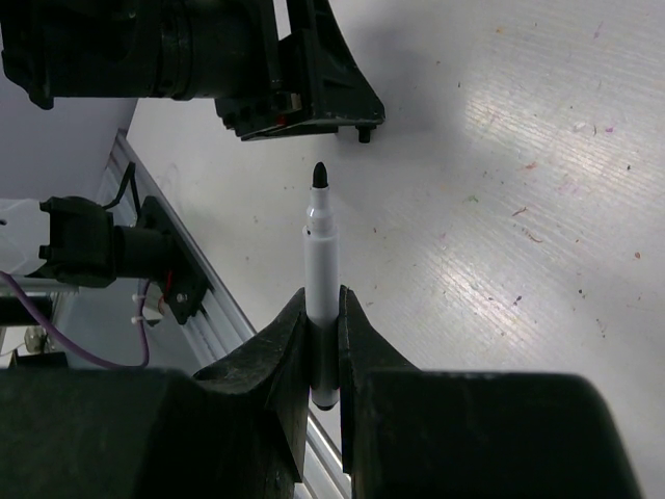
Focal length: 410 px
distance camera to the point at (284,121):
24.9 centimeters
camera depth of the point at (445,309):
26.8 centimeters
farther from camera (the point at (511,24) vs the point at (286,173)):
the point at (286,173)
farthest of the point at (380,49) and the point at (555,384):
the point at (380,49)
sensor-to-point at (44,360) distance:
73.8 centimeters
